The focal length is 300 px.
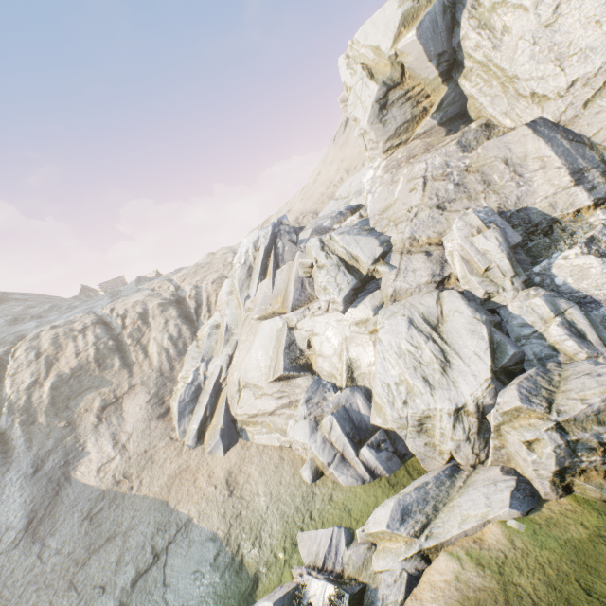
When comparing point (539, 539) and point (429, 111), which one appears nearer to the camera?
point (539, 539)

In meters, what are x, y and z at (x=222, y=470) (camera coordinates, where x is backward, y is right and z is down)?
(-15.01, -4.01, 8.28)

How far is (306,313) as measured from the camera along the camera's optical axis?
1778 centimetres

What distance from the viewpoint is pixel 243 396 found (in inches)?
694

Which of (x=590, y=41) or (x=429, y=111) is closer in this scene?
(x=590, y=41)

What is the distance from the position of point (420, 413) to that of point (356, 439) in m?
3.22

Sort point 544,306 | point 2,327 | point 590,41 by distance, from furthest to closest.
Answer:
1. point 2,327
2. point 590,41
3. point 544,306

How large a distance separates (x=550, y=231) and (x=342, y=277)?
9183 mm

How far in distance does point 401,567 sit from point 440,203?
15.0 m

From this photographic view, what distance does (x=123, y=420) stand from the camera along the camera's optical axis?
67.7ft

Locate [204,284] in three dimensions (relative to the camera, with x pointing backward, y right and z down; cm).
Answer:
(-3575, -1156, -218)

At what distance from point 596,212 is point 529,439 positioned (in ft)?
31.8

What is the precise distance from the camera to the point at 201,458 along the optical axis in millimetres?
16125

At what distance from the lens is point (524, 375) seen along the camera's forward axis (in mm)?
9328

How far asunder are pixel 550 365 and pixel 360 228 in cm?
1193

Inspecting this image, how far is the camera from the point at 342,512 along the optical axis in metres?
10.8

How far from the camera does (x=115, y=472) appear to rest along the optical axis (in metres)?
17.1

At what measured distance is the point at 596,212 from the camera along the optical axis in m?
11.7

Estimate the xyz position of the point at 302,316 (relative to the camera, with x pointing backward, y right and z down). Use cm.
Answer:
(-1784, -3, 81)

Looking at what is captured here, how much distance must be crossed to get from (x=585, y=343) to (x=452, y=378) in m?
4.21

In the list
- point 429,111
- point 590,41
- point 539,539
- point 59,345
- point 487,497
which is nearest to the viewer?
point 539,539

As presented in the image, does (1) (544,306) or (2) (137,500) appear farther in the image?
(2) (137,500)

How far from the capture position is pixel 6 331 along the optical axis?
41156 mm
